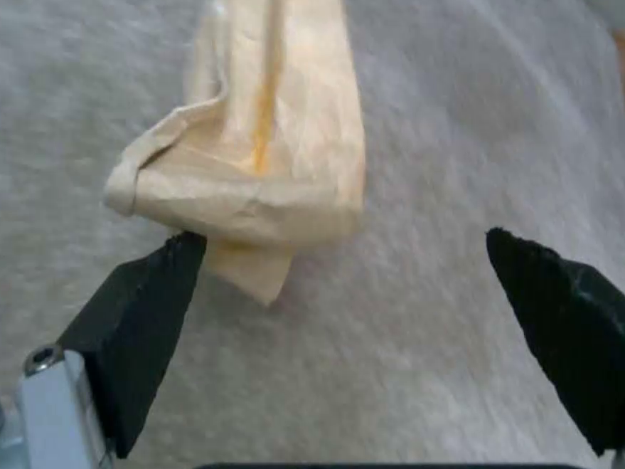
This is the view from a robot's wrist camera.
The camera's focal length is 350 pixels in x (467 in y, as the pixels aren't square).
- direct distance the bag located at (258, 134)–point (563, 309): 10.4 cm.
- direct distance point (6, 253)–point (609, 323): 19.7 cm.
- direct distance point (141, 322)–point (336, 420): 12.9 cm.
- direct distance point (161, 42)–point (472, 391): 25.6 cm.
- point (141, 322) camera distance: 8.5 cm.
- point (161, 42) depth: 19.3 cm.
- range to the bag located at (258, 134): 13.0 cm.
